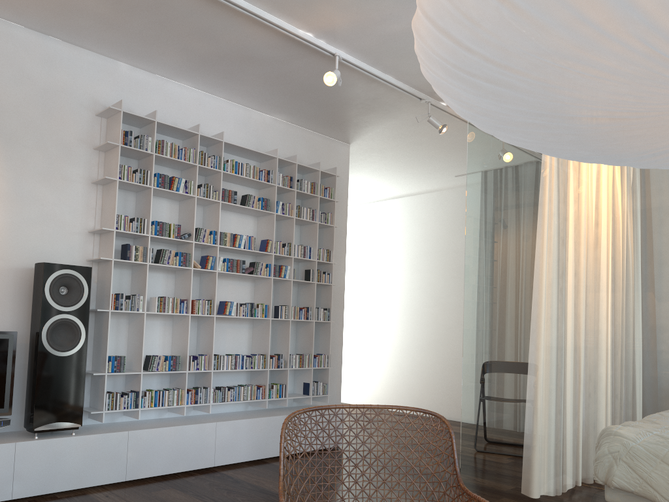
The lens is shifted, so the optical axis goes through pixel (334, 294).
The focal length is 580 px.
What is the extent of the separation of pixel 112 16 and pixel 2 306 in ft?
6.00

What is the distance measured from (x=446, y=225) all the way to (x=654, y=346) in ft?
15.8

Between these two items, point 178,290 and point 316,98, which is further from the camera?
point 316,98

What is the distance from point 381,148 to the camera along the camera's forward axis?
18.5 feet

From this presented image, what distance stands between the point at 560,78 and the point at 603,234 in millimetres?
1595

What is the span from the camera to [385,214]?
7.70 m

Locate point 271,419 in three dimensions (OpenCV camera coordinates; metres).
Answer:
(-0.48, 0.95, 4.39)

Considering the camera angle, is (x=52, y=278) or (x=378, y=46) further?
(x=378, y=46)

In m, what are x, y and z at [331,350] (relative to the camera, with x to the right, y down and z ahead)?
(-0.03, 0.52, 5.35)

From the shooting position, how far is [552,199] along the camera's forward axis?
2.62m

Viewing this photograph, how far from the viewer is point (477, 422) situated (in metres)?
2.81

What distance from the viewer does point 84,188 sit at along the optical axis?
12.4 ft

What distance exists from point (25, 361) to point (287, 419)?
2.22 meters

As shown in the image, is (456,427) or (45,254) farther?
(456,427)

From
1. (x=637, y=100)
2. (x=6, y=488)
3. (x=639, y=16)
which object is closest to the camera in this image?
(x=639, y=16)

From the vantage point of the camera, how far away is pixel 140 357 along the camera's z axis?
12.5 ft

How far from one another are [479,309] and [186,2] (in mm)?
2318

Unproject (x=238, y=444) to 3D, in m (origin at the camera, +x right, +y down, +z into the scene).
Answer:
(-0.69, 1.09, 4.18)

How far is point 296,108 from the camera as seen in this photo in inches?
185

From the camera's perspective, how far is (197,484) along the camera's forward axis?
3.66 metres

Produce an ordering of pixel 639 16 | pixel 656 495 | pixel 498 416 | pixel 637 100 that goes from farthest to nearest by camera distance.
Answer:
pixel 498 416 → pixel 656 495 → pixel 637 100 → pixel 639 16

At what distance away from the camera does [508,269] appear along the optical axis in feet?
9.04

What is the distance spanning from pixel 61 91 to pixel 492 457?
339cm
